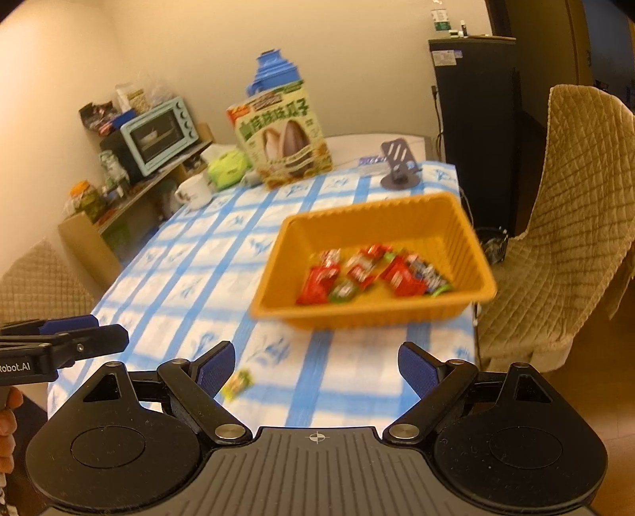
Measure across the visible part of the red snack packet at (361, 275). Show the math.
True size ≈ 3.6 cm
Endpoints: (353, 266), (370, 284)
Size in pixels = √((370 - 353)² + (284 - 266)²) = 25 px
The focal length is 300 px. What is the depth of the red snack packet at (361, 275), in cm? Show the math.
Distance = focal length · true size / size in pixels = 300 · 3.6 / 25 = 43.2 cm
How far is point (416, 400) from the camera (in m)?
0.277
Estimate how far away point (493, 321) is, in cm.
65.9
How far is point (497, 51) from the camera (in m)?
0.602
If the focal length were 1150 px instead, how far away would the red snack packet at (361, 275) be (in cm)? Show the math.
Distance = focal length · true size / size in pixels = 1150 · 3.6 / 25 = 165.6 cm
